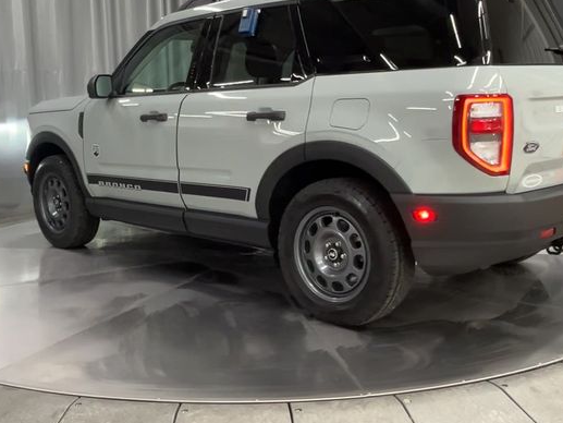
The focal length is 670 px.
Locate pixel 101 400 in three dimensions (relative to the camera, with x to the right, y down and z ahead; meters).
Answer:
(-0.75, 0.78, 2.72)

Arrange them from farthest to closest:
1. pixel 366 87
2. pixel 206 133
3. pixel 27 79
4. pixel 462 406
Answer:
pixel 27 79, pixel 206 133, pixel 366 87, pixel 462 406

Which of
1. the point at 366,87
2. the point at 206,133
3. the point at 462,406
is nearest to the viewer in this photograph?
the point at 462,406

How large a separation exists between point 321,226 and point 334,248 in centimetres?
13

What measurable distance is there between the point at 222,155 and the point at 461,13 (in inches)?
59.2

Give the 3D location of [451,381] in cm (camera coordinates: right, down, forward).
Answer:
(71, 72, 289)

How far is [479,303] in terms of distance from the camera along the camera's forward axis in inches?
153

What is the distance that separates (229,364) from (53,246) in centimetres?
283

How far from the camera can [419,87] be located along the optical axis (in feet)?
9.90

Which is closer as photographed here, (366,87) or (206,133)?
(366,87)

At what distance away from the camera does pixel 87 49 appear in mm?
7895

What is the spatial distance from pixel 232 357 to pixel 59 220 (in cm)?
271

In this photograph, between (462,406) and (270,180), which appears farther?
(270,180)

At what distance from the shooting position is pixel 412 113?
9.96ft

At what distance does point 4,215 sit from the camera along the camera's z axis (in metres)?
7.25

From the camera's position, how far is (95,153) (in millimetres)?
4794

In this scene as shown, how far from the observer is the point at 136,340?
3.38m

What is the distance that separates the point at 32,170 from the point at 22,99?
2.17 meters

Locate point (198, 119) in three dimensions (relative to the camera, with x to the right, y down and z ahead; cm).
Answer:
(-50, -55, 396)

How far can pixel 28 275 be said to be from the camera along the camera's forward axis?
15.0ft

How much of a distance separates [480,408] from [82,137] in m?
3.42

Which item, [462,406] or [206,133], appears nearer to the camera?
[462,406]

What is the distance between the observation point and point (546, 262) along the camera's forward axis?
4692mm
